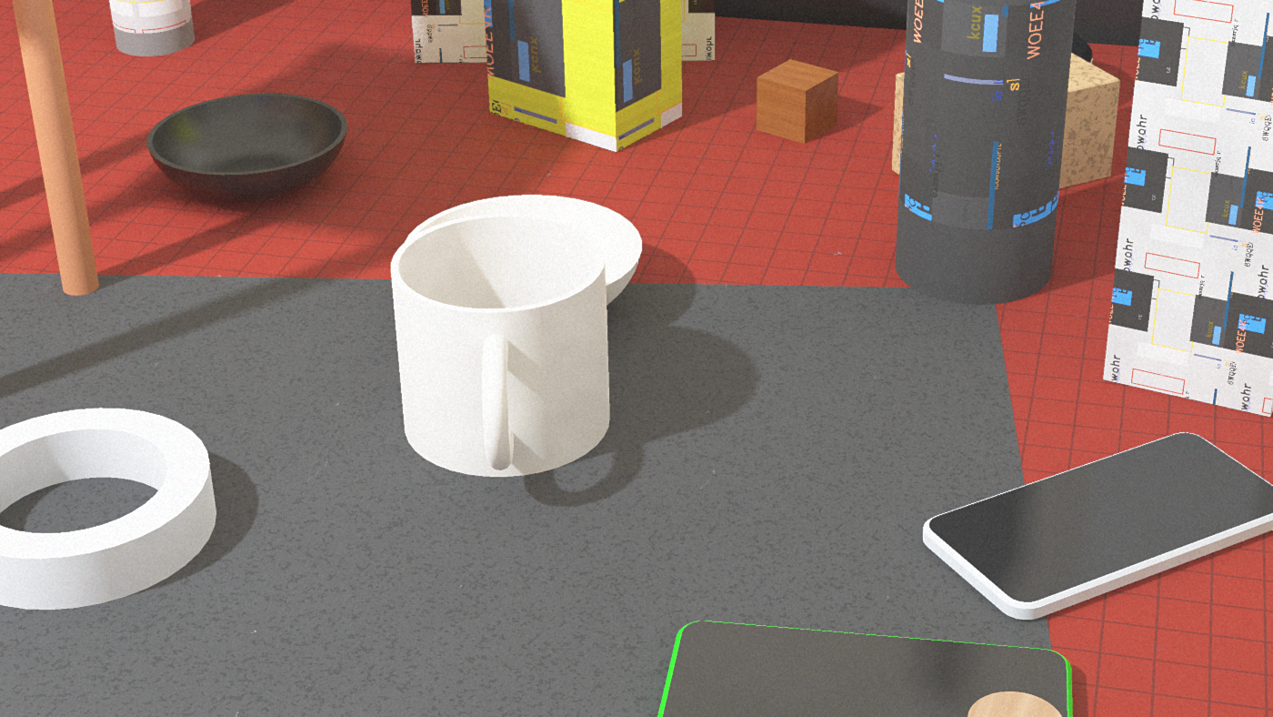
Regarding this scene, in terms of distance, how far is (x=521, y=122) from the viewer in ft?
3.942

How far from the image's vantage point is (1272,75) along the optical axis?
33.21 inches

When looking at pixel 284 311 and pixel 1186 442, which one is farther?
pixel 284 311

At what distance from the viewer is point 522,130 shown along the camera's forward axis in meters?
1.193

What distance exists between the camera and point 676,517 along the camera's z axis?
0.857m

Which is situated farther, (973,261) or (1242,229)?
(973,261)

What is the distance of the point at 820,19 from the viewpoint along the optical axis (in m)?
1.339

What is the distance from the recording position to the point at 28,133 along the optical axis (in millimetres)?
1202

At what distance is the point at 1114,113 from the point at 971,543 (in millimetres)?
367

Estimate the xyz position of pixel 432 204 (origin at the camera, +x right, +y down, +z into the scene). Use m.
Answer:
(-0.108, -0.081, 1.113)

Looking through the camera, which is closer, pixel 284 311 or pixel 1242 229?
pixel 1242 229

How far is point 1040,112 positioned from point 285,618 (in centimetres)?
41.4

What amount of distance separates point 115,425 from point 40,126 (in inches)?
7.23

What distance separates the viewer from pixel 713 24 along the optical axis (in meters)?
1.264

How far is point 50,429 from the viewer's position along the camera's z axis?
87.9 cm

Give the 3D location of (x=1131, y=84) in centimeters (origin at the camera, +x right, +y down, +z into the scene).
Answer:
(28.9, -16.0, 123.4)

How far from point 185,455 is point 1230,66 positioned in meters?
0.451
